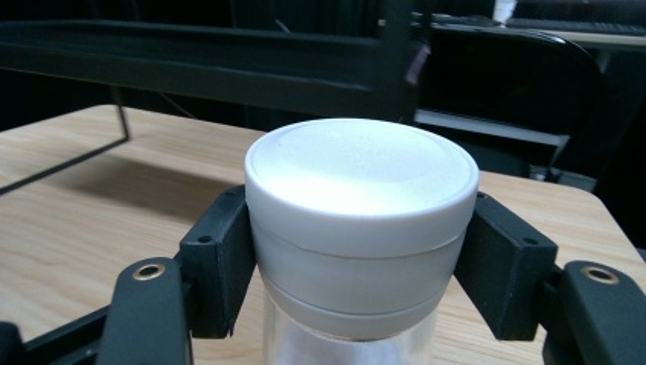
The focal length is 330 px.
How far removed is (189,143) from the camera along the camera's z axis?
54.1cm

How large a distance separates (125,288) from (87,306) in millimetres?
261

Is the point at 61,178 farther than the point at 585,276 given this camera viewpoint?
Yes

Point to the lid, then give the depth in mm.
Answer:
(361,189), 69 mm

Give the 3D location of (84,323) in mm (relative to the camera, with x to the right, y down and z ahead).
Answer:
(-45, 27, 62)

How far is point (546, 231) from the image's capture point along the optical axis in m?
0.365

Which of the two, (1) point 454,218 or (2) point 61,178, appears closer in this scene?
(1) point 454,218

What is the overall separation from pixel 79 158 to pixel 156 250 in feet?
0.875

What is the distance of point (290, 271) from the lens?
7.4 centimetres

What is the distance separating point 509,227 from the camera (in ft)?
0.246

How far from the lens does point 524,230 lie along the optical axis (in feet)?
0.243

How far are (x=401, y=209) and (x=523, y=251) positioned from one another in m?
0.028

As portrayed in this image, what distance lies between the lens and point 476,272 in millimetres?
83

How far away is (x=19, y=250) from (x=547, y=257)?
41.4cm

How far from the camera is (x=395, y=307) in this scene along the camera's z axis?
7.5 cm

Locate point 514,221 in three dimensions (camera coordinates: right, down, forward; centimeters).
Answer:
(4.5, 0.9, 7.8)

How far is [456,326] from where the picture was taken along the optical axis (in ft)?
0.849

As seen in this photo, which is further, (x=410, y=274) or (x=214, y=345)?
(x=214, y=345)
